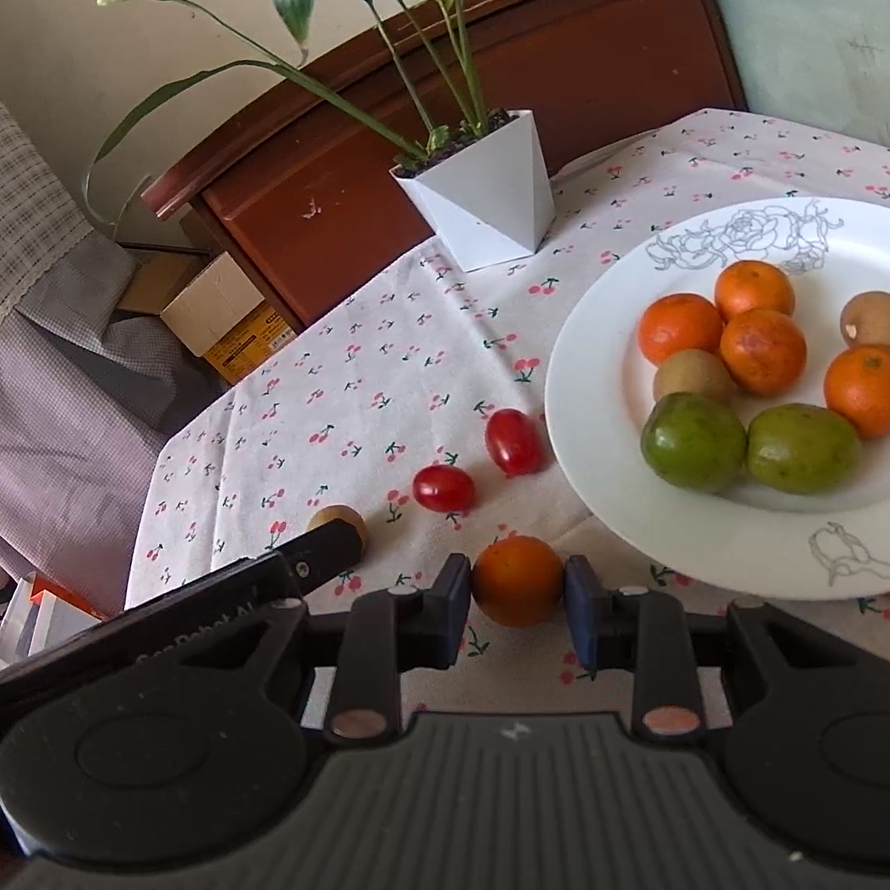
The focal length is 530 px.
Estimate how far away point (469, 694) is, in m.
0.158
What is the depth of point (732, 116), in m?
0.348
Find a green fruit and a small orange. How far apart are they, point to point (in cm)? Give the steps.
Green fruit: at (693, 441), depth ≈ 14.6 cm
Small orange: at (868, 386), depth ≈ 13.2 cm
Difference in the image plane ≈ 5.7 cm
Depth difference = 14.6 - 13.2 = 1.4 cm
Total distance = √(difference in the image plane² + depth difference²) = √(5.7² + 1.4²) = 5.9 cm
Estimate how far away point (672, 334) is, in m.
0.186
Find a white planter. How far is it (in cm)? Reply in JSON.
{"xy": [487, 202], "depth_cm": 29.6}
